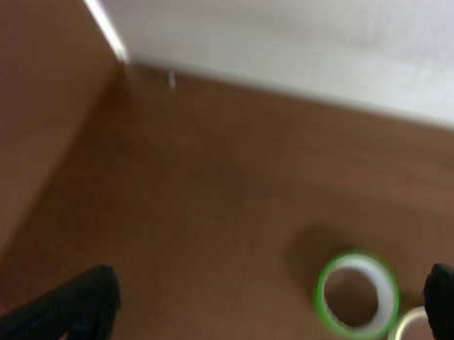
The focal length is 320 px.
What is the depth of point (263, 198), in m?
0.46
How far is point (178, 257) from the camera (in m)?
0.42
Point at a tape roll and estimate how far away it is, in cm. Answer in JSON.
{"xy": [359, 260], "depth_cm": 37.6}
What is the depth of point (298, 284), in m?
0.40
